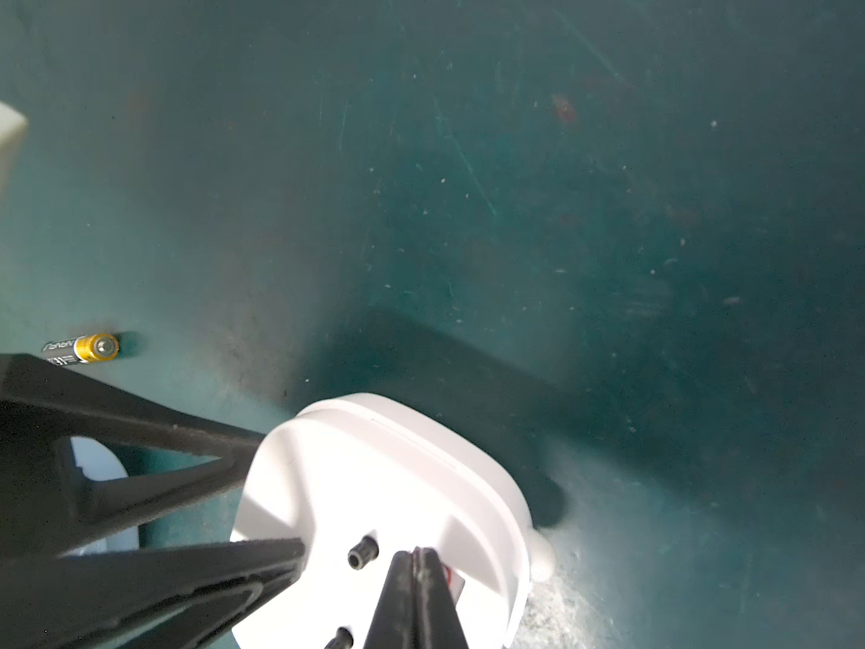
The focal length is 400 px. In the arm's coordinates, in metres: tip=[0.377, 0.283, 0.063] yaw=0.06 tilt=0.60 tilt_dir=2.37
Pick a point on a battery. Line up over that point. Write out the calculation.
Battery: at (90, 349)
Spot straight below the gripper: (424, 553)
Gap right in the picture ≈ -0.202 m
Gap up in the picture ≈ 0.044 m
Picture right, in the arm's axes = (cos(yaw), sin(yaw)) = (cos(0.06), sin(0.06)) = (0.998, 0.060)
Picture up, in the arm's axes = (-sin(yaw), cos(yaw)) = (-0.060, 0.998)
Move = gap right · picture right + gap up · picture up = -0.202 · (0.998, 0.060) + 0.044 · (-0.060, 0.998) = (-0.204, 0.032) m
Goal = tip + move = (0.377, 0.283) + (-0.204, 0.032) = (0.173, 0.315) m
Distance to move = √((-0.204)² + 0.032²) = 0.206 m
Lined up already (within 0.02 m)? 0.206 ≥ 0.02, so no
